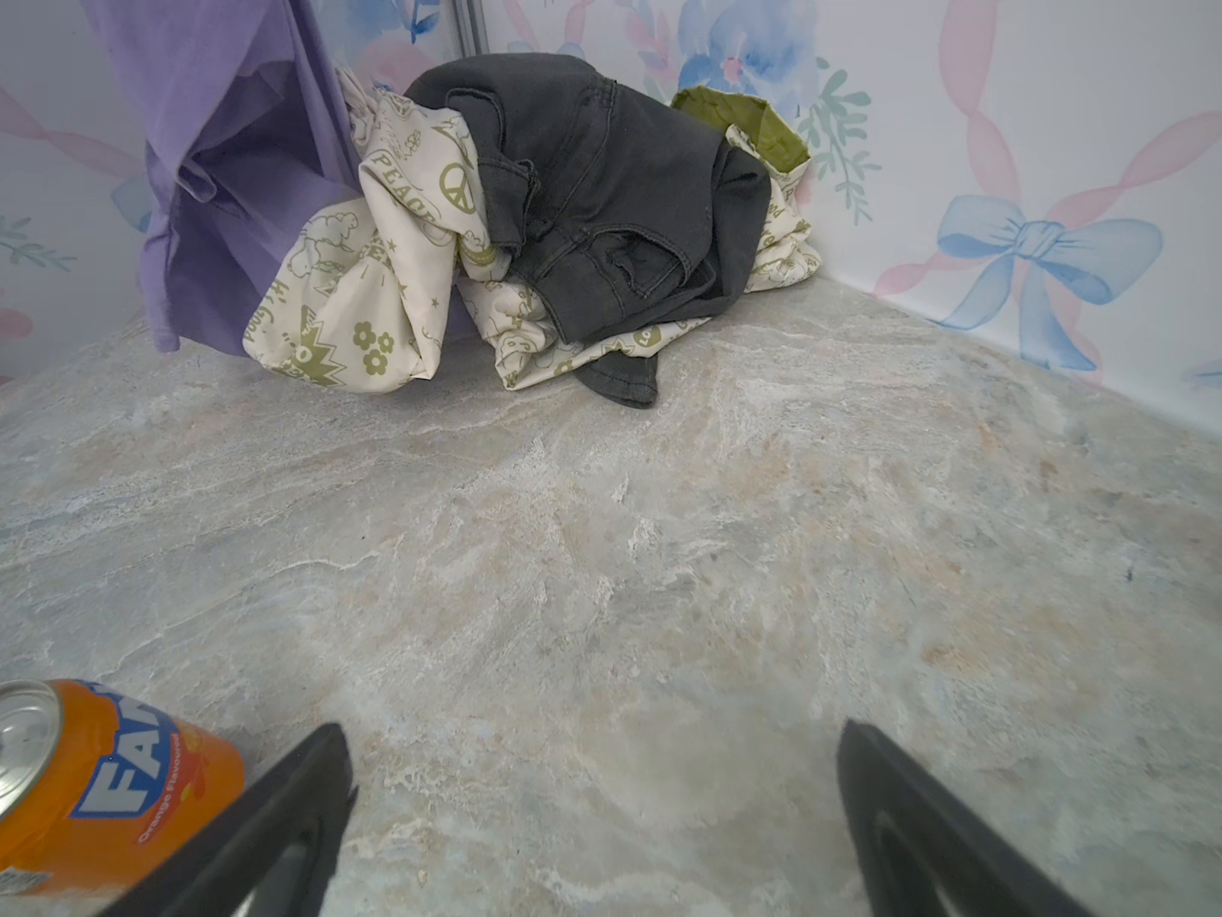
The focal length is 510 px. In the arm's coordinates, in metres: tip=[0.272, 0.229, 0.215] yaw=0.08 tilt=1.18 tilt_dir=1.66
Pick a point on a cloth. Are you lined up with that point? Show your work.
Cloth: pixel (224, 78)
Going straight down, the gripper lands at: (607, 860)
Error right in the picture ≈ -0.199 m
Error up in the picture ≈ 0.308 m
Picture right, in the arm's axes = (cos(yaw), sin(yaw)) = (cos(0.08), sin(0.08)) = (0.997, 0.080)
Picture up, in the arm's axes = (-sin(yaw), cos(yaw)) = (-0.080, 0.997)
Move = error right × picture right + error up × picture up = -0.199 × (0.997, 0.080) + 0.308 × (-0.080, 0.997) = (-0.223, 0.291) m
Goal = tip + move = (0.272, 0.229) + (-0.223, 0.291) = (0.049, 0.520) m
Length of the move = √((-0.223)² + 0.291²) = 0.367 m
Lined up (within 0.02 m)? 0.367 ≥ 0.02, so no
